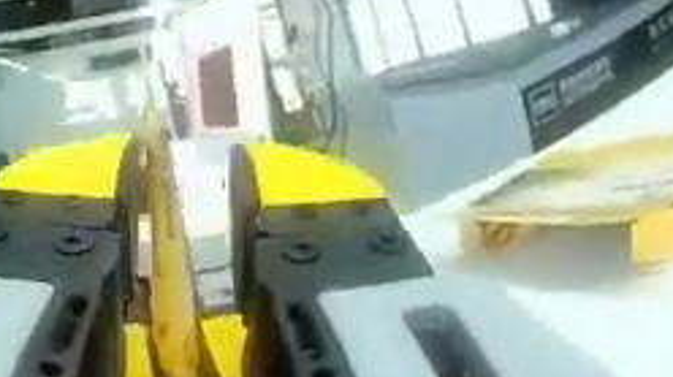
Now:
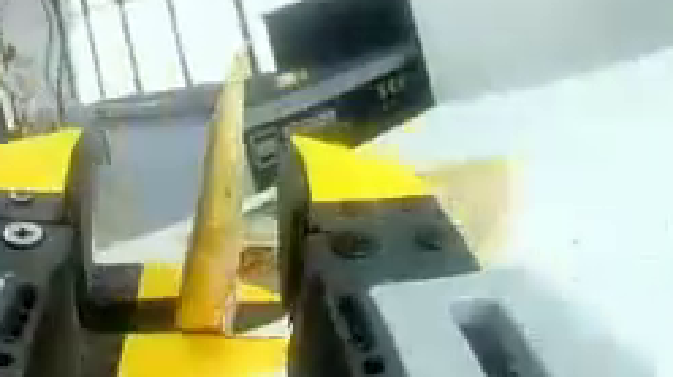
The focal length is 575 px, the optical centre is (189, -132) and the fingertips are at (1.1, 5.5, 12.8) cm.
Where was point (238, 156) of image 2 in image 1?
[516, 118]
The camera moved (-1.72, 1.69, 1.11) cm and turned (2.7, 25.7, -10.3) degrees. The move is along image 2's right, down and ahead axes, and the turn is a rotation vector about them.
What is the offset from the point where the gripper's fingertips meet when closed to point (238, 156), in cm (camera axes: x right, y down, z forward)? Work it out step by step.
Same point in image 1: (516, 118)
Lens distortion: too large to triangulate
Estimated depth ~ 11.0 cm
Right of the camera ~ 1.0 cm
Down from the camera ~ 6.1 cm
Offset = (right, down, depth) - fingertips = (1.0, 6.1, 11.0) - (1.1, 5.5, 12.8) = (-0.1, 0.6, -1.8) cm
Between the fingers? yes
